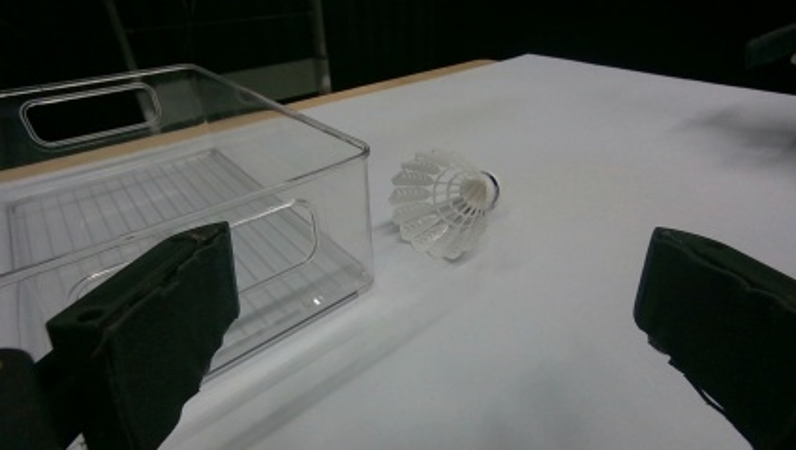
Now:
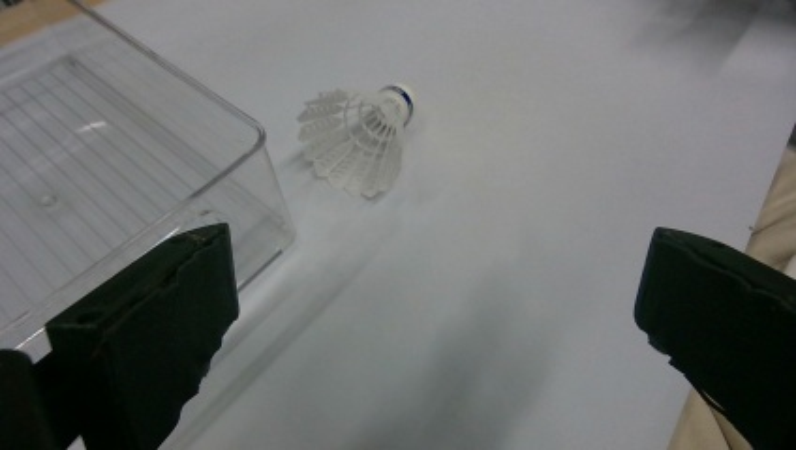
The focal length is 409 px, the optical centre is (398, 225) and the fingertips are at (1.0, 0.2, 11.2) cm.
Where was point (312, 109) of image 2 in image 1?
[406, 174]
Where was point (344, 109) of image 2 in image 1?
[434, 183]
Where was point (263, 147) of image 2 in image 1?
[365, 159]
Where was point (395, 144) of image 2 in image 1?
[480, 220]
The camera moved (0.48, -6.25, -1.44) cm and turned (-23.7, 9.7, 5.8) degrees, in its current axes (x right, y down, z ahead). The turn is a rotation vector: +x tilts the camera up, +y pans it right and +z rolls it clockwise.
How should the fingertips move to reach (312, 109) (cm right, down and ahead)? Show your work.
Match in image 1: (406, 174)
Lens distortion: small
Corrected for the turn = (406, 174) rotated by (23.7, -9.7, -5.8) degrees = (315, -18)
Parallax in y = -18 − 109 = -127 px
Pixels from centre = -18 − 225 = -243 px
Depth = (focal length × move down − pixels from centre × move ahead) ÷ parallax = (409 × (-6.25) − (-243) × (-1.44)) ÷ (-127) = (-2556.25 − 349.92) ÷ (-127) = -2906.17 ÷ (-127) = 22.9 cm
Right of the camera = (x − centre x) × depth ÷ focal length = (312 − 398) × 22.9 ÷ 409 = -4.8 cm
Down from the camera = (y − centre y) × depth ÷ focal length = (109 − 225) × 22.9 ÷ 409 = -6.5 cm
Offset = (right, down, depth) − fingertips = (-4.8, -6.5, 22.9) − (1.0, 0.2, 11.2) = (-5.8, -6.7, 11.7) cm
Between the fingers? no
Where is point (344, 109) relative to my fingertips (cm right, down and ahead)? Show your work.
Match in image 1: (434, 183)
Lens distortion: small
Corrected for the turn = (434, 183) rotated by (23.7, -9.7, -5.8) degrees = (349, -8)
Parallax in y = -8 − 109 = -117 px
Pixels from centre = -8 − 225 = -233 px
Depth = (focal length × move down − pixels from centre × move ahead) ÷ parallax = (409 × (-6.25) − (-233) × (-1.44)) ÷ (-117) = (-2556.25 − 335.52) ÷ (-117) = -2891.77 ÷ (-117) = 24.7 cm
Right of the camera = (x − centre x) × depth ÷ focal length = (344 − 398) × 24.7 ÷ 409 = -3.3 cm
Down from the camera = (y − centre y) × depth ÷ focal length = (109 − 225) × 24.7 ÷ 409 = -7.0 cm
Offset = (right, down, depth) − fingertips = (-3.3, -7.0, 24.7) − (1.0, 0.2, 11.2) = (-4.3, -7.2, 13.5) cm
Between the fingers? no
